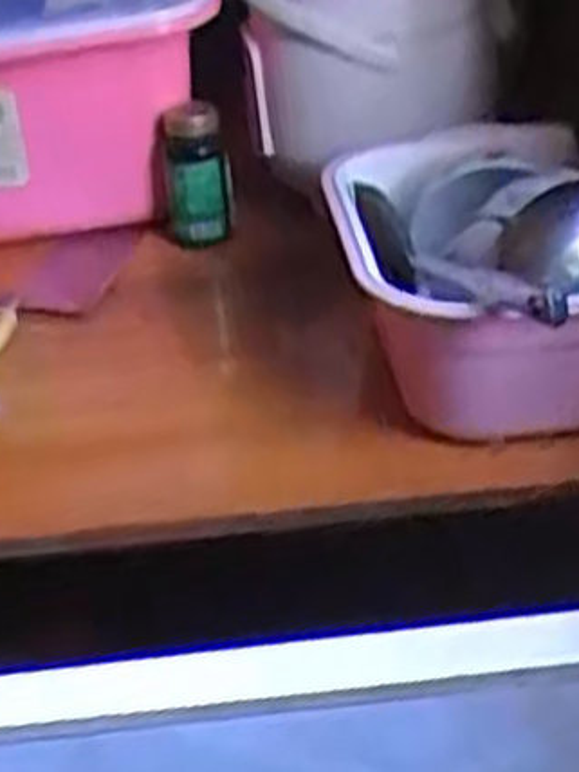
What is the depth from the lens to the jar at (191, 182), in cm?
112.0
